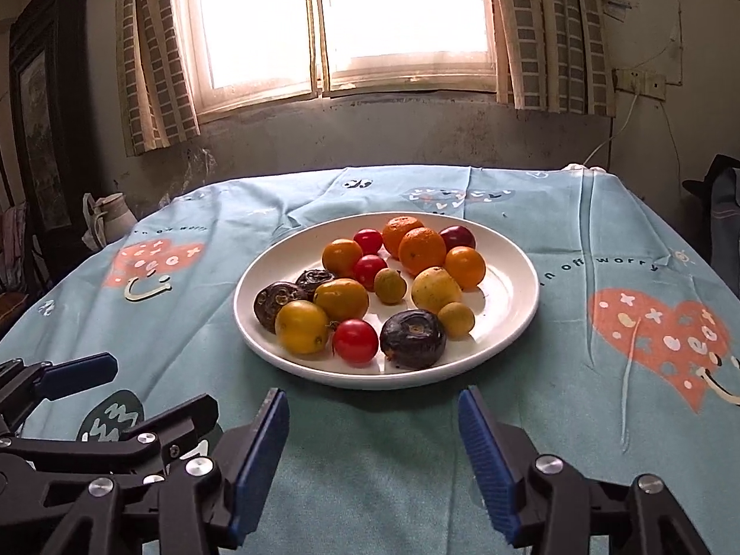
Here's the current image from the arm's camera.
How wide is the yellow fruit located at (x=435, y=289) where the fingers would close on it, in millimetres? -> 35 millimetres.
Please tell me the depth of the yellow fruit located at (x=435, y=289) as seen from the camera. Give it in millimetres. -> 271 millimetres.
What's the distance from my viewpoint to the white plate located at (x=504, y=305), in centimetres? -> 28.4 centimetres.
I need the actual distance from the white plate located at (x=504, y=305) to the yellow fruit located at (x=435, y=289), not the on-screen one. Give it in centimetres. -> 6.3 centimetres.
